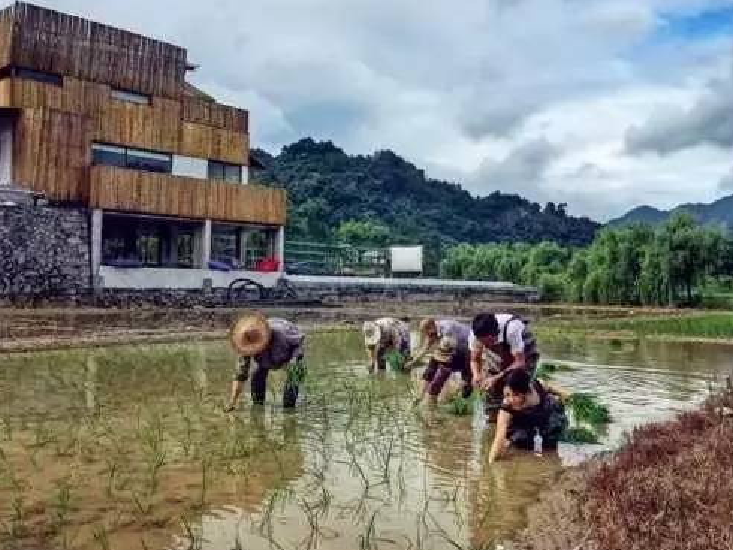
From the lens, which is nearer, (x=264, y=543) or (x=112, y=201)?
(x=264, y=543)

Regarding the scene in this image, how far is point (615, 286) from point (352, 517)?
126ft

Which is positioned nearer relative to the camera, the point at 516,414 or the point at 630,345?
the point at 516,414

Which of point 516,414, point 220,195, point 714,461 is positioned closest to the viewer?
point 714,461

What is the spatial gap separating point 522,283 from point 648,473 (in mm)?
45649

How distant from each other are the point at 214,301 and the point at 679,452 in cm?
2364

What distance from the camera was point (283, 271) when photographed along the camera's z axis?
3166 centimetres

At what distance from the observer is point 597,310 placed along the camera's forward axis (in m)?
35.6

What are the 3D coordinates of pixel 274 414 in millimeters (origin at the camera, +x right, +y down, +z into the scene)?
(-975, 1484, 7939)

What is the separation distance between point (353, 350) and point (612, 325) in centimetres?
1292

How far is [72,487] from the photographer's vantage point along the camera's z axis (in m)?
5.11

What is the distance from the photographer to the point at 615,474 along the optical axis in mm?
5366

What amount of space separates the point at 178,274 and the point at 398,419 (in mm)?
20978

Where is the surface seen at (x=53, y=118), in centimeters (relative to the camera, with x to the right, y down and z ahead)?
(-1041, -520, 2490)

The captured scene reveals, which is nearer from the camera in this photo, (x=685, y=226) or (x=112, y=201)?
(x=112, y=201)

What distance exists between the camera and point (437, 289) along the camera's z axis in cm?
3830

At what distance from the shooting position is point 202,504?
16.0ft

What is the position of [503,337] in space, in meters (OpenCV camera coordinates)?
(1.27, 0.58, 6.86)

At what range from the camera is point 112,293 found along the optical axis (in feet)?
83.6

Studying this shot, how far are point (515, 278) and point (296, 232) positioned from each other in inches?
691

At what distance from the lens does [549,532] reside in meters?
4.61

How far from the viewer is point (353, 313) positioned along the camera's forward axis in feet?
88.0

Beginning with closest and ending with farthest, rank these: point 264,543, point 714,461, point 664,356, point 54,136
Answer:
point 264,543 → point 714,461 → point 664,356 → point 54,136
